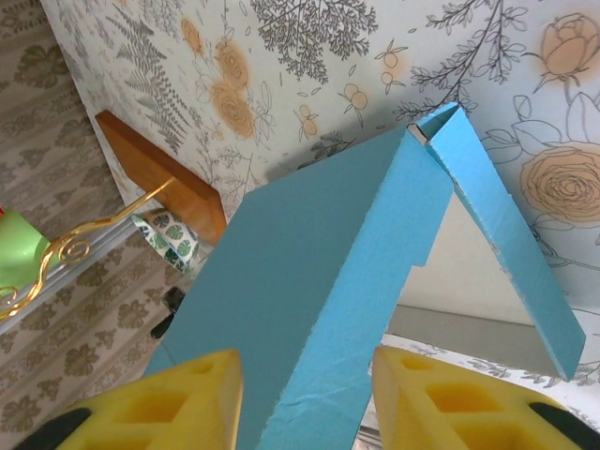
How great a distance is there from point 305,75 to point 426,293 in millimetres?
173

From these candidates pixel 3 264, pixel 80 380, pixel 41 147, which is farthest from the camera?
pixel 80 380

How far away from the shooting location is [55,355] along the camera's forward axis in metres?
0.779

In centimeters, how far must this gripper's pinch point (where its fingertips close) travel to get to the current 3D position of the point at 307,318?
2.7

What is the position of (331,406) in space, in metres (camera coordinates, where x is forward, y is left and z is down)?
(0.111, -0.009, 0.056)

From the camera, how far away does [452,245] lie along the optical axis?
217 millimetres

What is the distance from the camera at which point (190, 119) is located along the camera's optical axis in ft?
1.093

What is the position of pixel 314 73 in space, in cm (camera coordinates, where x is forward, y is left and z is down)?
(19.9, -0.6, -8.3)

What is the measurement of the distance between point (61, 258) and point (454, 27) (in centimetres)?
45.3

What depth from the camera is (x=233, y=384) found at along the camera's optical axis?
0.084 metres

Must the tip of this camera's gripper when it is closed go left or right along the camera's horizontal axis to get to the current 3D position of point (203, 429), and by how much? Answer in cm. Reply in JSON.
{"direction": "left", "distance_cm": 1.8}

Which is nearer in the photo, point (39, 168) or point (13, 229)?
point (13, 229)

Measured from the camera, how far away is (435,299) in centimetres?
26.5

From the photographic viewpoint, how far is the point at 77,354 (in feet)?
2.592

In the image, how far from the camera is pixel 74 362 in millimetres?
784

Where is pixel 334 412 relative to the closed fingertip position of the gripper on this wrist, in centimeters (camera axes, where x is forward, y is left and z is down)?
(1.8, -0.8, 2.2)

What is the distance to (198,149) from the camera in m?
0.367

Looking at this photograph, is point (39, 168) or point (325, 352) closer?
point (325, 352)

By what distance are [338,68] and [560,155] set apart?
107 mm

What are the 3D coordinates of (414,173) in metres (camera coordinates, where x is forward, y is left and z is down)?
(0.134, -0.041, -0.019)

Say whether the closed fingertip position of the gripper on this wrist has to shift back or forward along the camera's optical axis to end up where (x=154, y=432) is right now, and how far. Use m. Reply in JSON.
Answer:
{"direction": "back", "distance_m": 0.035}

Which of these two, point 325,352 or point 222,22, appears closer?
point 325,352

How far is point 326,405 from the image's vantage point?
4.37 inches

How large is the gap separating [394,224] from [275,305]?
5.7cm

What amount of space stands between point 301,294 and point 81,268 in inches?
34.77

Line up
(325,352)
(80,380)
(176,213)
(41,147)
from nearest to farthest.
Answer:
1. (325,352)
2. (176,213)
3. (41,147)
4. (80,380)

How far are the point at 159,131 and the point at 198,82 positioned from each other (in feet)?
0.464
